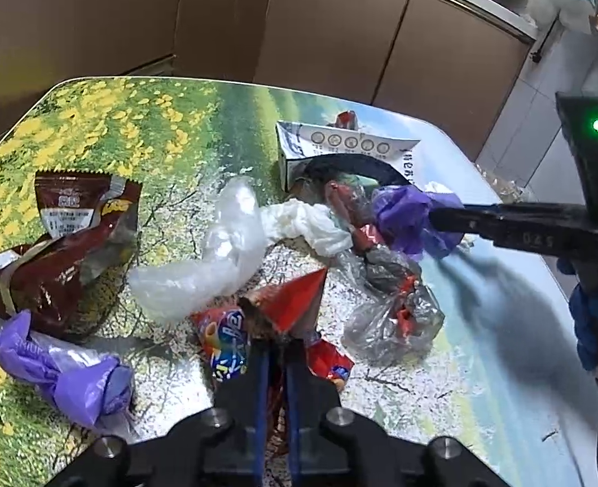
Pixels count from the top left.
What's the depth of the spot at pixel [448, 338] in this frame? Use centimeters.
The spot at pixel [448, 338] sits about 20.9 cm away.
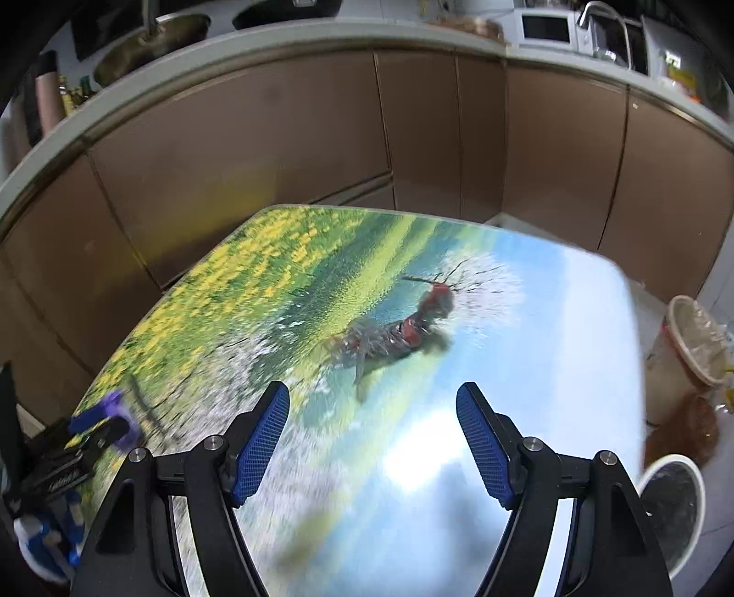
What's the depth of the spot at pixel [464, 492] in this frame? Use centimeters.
The spot at pixel [464, 492] sits about 14.3 cm away.
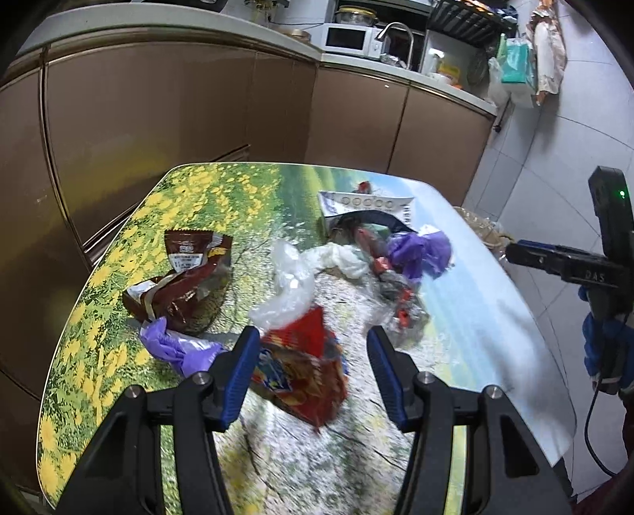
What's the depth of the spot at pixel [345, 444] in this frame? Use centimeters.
The spot at pixel [345, 444] sits about 12.9 cm away.
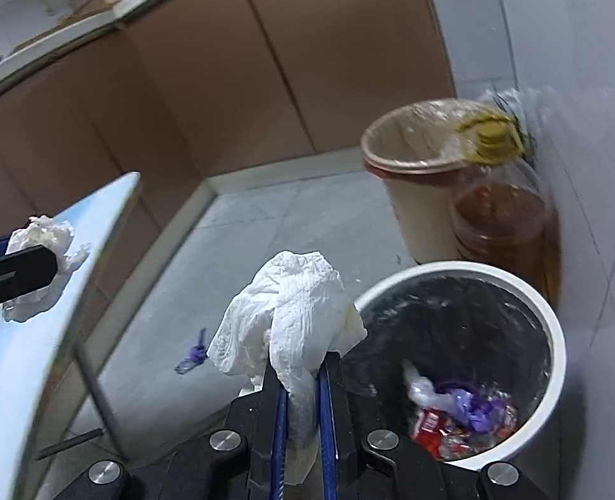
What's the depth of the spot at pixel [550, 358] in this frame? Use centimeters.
The spot at pixel [550, 358] sits about 30.8 cm away.
